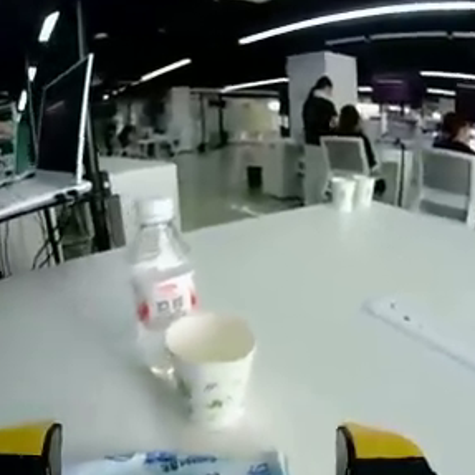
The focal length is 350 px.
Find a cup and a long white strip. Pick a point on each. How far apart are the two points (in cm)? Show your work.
Cup: pixel (214, 368), depth ≈ 23.9 cm
Long white strip: pixel (462, 353), depth ≈ 32.0 cm
Difference across the image ≈ 30.5 cm
Depth difference = 32.0 − 23.9 = 8.1 cm
Total distance = √(difference across the image² + depth difference²) = √(30.5² + 8.1²) = 31.6 cm
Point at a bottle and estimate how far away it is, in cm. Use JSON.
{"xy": [164, 293], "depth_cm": 30.1}
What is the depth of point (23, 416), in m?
0.294
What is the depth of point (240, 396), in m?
0.271
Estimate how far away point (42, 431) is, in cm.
9.3
